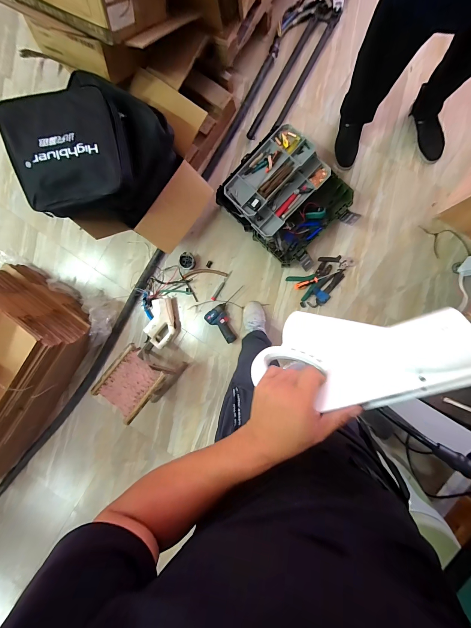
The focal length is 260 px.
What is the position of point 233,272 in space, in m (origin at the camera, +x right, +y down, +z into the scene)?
(-0.010, -0.207, 1.323)

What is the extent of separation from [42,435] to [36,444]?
0.096m

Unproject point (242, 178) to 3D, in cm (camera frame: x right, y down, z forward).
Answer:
(3.2, -60.0, 116.1)

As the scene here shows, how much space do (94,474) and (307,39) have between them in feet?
8.710

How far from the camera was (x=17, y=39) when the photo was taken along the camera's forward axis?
1.578m

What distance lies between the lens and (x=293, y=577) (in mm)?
230

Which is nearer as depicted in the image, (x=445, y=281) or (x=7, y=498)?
(x=445, y=281)

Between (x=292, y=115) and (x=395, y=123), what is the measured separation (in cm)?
49.1

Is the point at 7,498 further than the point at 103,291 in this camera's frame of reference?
Yes

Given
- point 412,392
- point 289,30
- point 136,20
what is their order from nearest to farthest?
point 412,392 < point 136,20 < point 289,30

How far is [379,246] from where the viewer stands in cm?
125.6

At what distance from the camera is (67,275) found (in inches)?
58.88

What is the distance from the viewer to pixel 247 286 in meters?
1.326

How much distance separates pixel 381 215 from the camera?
49.83 inches

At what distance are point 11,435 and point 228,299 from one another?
1.257 m

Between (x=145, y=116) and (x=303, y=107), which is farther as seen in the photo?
(x=303, y=107)

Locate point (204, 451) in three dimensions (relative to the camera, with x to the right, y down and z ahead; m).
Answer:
(-0.039, 0.173, 0.323)

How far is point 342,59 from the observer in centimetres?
130.2

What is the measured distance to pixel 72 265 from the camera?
1490mm

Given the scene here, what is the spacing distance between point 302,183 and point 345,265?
0.432 metres

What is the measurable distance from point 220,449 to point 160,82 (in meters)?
1.392

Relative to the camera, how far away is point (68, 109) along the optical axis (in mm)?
834

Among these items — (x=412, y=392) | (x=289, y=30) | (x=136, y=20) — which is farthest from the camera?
(x=289, y=30)
